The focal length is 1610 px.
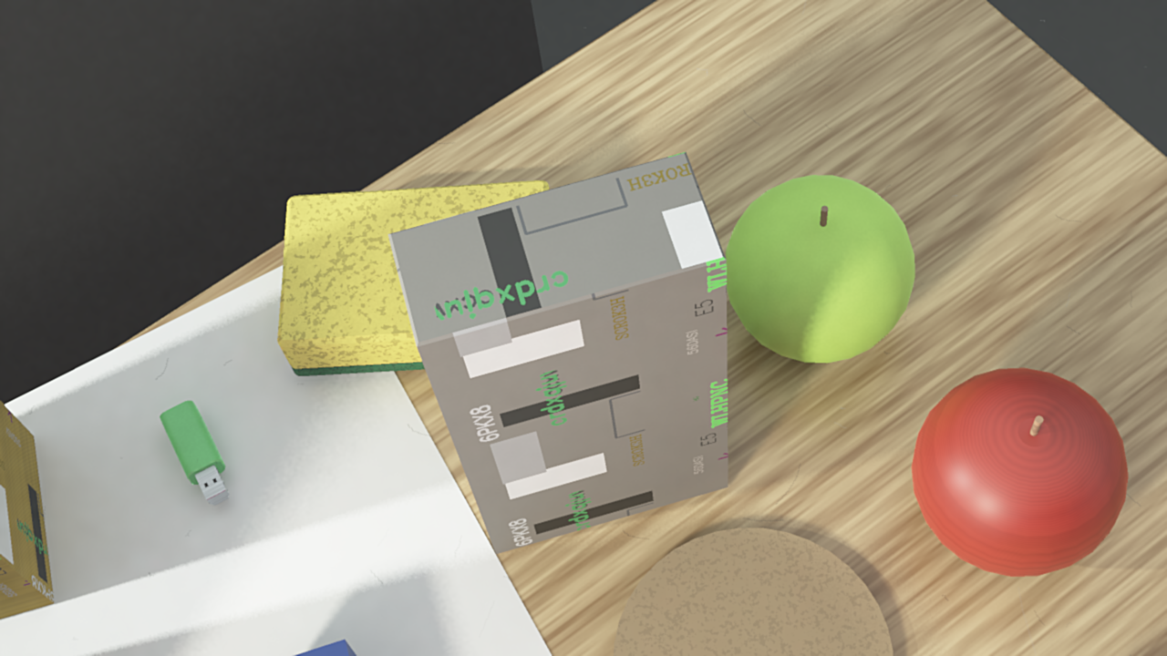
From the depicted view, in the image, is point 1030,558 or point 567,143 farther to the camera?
point 567,143

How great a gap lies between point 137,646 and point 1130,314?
390mm

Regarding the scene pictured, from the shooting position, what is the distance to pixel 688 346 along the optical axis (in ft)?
1.584

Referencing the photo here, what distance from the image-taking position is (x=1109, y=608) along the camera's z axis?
0.559 meters

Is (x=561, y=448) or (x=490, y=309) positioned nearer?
(x=490, y=309)

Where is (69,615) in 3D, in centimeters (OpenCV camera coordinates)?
(-18.8, 10.5, 58.8)

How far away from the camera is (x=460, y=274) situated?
447 mm

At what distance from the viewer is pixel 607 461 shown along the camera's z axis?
1.773 feet

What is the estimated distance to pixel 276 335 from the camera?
0.636 m

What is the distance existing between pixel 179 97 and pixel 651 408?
0.655 meters

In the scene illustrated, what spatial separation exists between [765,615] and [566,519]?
0.255 feet

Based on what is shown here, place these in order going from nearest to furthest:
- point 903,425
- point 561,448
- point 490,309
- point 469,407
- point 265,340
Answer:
1. point 490,309
2. point 469,407
3. point 561,448
4. point 903,425
5. point 265,340

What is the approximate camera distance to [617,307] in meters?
0.450

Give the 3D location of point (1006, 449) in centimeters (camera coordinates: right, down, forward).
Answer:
(13.7, 3.9, 52.0)

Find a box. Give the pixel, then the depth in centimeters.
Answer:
(576, 348), 46.5 centimeters

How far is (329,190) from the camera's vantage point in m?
1.251

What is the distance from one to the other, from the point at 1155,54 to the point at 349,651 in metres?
1.150

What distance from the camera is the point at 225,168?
1154 millimetres
